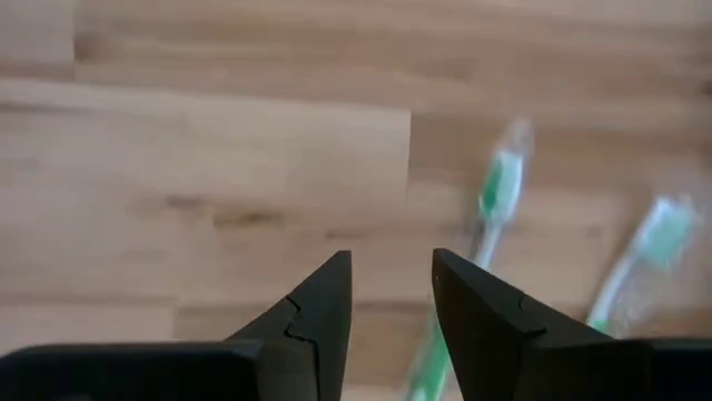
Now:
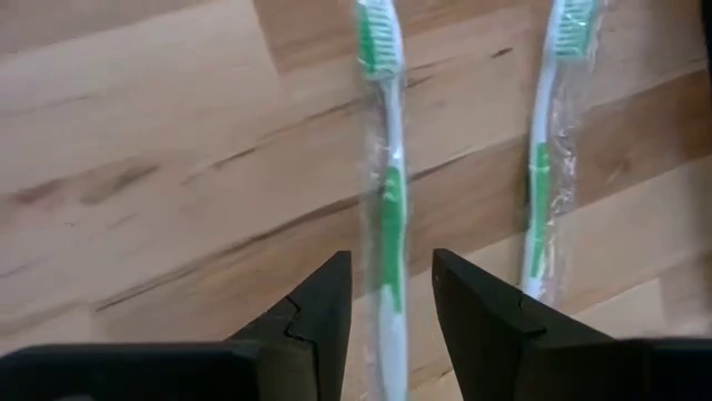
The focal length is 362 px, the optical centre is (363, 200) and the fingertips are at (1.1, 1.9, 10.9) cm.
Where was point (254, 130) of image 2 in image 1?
[370, 218]
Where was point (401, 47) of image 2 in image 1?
[516, 198]
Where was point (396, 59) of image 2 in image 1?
[508, 207]
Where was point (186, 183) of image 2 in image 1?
[299, 237]
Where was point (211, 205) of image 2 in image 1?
[311, 263]
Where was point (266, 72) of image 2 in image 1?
[398, 178]
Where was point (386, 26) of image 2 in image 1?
[512, 179]
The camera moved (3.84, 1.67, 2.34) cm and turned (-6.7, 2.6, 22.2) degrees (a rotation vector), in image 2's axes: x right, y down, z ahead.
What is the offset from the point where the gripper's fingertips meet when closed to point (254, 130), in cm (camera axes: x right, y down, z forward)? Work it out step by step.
Match in image 1: (370, 218)
Lens distortion: small
With the camera's turn undone = (370, 218) rotated by (6.7, -2.6, -22.2) degrees = (352, 176)
Shift in x = 352 - 254 = 98 px
Pixels from centre = 352 - 363 = -11 px
Depth = (focal length * move right - pixels from centre * move ahead) / shift = (362 * 3.84 - (-11) * 2.34) / 98 = (1390.08 - (-25.74)) / 98 = 1415.82 / 98 = 14.4 cm
Right of the camera = (x - centre x) * depth / focal length = (254 - 363) * 14.4 / 362 = -4.3 cm
Down from the camera = (y - centre y) * depth / focal length = (130 - 200) * 14.4 / 362 = -2.8 cm
Offset = (right, down, depth) - fingertips = (-4.3, -2.8, 14.4) - (1.1, 1.9, 10.9) = (-5.4, -4.7, 3.5) cm
Would closing now pinch that exact spot? no
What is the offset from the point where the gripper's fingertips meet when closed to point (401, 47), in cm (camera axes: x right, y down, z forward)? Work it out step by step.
Match in image 1: (516, 198)
Lens distortion: small
With the camera's turn undone = (516, 198) rotated by (6.7, -2.6, -22.2) degrees = (480, 102)
Shift in x = 480 - 401 = 79 px
Pixels from centre = 480 - 363 = 117 px
Depth = (focal length * move right - pixels from centre * move ahead) / shift = (362 * 3.84 - 117 * 2.34) / 79 = (1390.08 - 273.78) / 79 = 1116.3 / 79 = 14.1 cm
Right of the camera = (x - centre x) * depth / focal length = (401 - 363) * 14.1 / 362 = 1.5 cm
Down from the camera = (y - centre y) * depth / focal length = (47 - 200) * 14.1 / 362 = -6.0 cm
Offset = (right, down, depth) - fingertips = (1.5, -6.0, 14.1) - (1.1, 1.9, 10.9) = (0.4, -7.9, 3.2) cm
Would closing now pinch that exact spot? no
